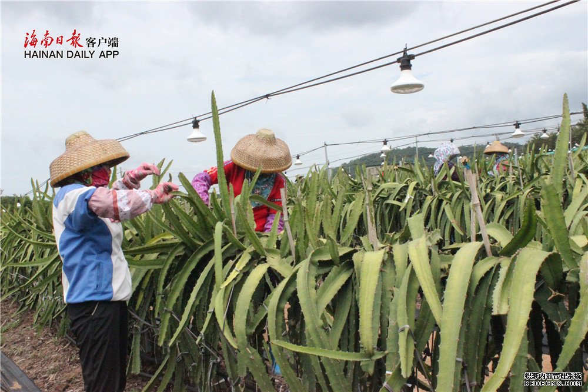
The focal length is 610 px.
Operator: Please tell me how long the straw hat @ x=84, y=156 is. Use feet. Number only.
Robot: 1.4
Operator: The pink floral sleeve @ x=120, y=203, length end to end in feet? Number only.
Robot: 1.1
